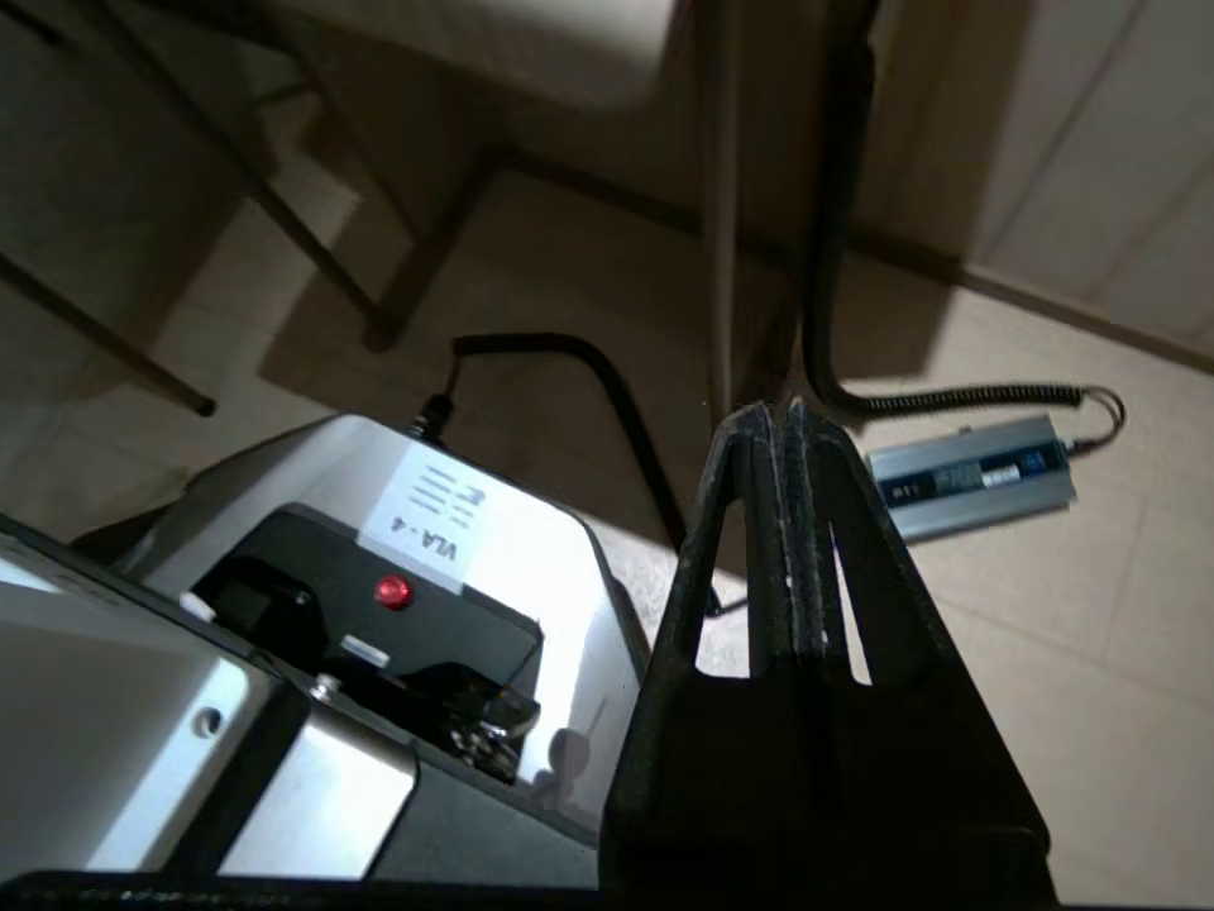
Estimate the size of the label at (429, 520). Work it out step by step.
True span ≈ 9.3 cm
Edges: (409, 562), (458, 463)
Apparent span = √((458 − 409)² + (562 − 463)²) = 110 px
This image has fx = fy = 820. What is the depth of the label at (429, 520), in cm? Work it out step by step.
Distance = focal length × true span ÷ apparent span = 820 × 9.3 ÷ 110 = 69.3 cm
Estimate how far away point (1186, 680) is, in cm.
90.3
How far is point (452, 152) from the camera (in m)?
1.063
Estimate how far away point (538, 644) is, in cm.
66.4
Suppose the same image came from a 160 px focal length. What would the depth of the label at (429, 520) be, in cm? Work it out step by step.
Distance = focal length × true span ÷ apparent span = 160 × 9.3 ÷ 110 = 13.5 cm
